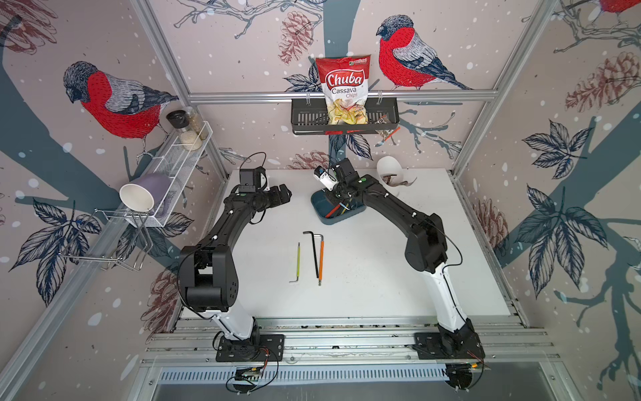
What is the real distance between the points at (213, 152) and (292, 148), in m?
0.370
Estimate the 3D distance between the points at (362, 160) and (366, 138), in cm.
13.2
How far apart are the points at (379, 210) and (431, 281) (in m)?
0.220
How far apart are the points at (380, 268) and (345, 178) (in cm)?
38.9
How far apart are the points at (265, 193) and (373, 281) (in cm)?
49.9
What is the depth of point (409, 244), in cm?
59.0
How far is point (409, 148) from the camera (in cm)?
120.0
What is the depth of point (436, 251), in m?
0.604
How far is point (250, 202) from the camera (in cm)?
64.5
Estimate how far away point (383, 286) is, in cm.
87.3
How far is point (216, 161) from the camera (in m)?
1.183
